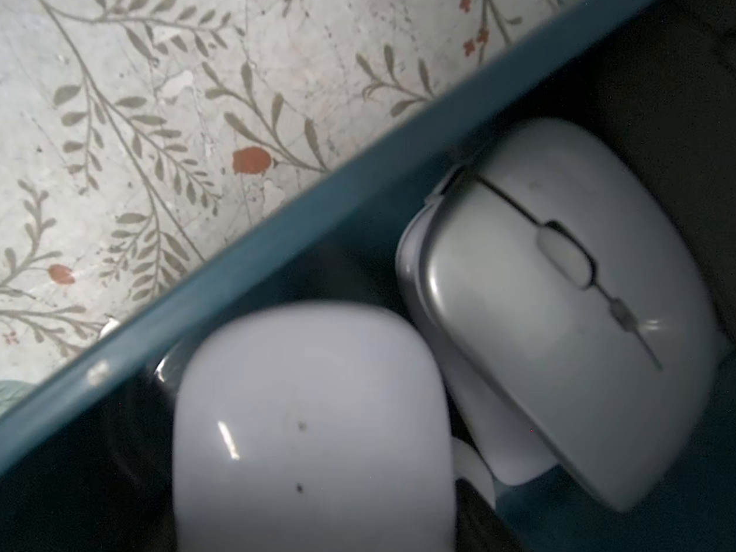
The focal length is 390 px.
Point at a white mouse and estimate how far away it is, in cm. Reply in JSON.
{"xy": [308, 447], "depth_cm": 6.8}
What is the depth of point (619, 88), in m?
0.086
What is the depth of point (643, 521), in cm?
13.3
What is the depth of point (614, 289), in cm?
8.3
